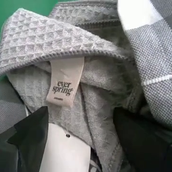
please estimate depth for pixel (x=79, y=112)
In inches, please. 4.4 inches
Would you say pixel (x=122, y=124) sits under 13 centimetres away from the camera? yep
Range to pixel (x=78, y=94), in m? 0.111 metres
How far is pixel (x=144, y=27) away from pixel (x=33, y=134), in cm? 7.5 centimetres
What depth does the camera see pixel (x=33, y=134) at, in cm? 6.9 centimetres
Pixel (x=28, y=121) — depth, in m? 0.077 metres
